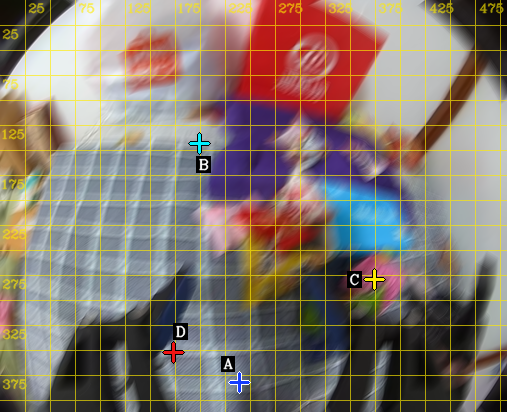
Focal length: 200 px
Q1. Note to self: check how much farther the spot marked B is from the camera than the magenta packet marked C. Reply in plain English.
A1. Around 111 mm, I think.

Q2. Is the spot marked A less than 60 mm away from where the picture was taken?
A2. No

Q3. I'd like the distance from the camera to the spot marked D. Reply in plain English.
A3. About 134 mm.

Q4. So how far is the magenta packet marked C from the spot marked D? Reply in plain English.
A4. Somewhere around 202 mm.

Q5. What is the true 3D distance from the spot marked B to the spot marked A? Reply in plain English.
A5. approx 303 mm

